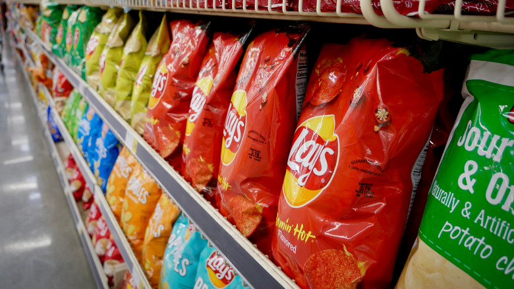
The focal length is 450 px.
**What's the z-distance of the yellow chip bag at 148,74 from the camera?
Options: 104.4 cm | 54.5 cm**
104.4 cm

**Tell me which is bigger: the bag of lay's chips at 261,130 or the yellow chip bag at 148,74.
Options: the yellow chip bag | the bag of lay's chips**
the bag of lay's chips

